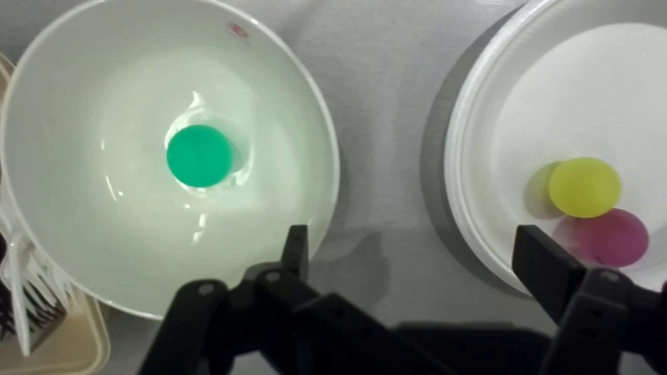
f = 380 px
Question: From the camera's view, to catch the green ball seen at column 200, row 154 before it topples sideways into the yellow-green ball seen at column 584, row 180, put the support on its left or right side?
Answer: Right

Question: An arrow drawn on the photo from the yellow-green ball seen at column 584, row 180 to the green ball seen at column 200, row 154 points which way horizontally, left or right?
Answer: Left

